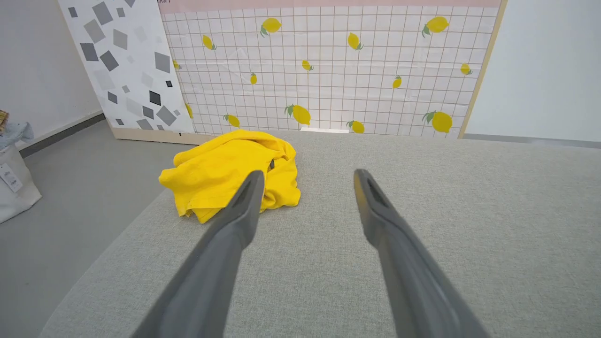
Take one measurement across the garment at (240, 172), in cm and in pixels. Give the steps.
True size ≈ 17.1 cm
Opposite edges: (165, 186), (295, 162)
Size in pixels = √((295 - 165)² + (186 - 162)²) = 132 px
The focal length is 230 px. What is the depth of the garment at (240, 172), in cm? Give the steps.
Distance from the camera = focal length · true size / size in pixels = 230 · 17.1 / 132 = 29.8 cm
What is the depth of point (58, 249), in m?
0.695
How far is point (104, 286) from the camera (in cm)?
23.7
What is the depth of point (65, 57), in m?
1.289
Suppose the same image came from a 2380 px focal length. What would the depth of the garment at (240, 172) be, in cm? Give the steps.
Distance from the camera = focal length · true size / size in pixels = 2380 · 17.1 / 132 = 308.3 cm
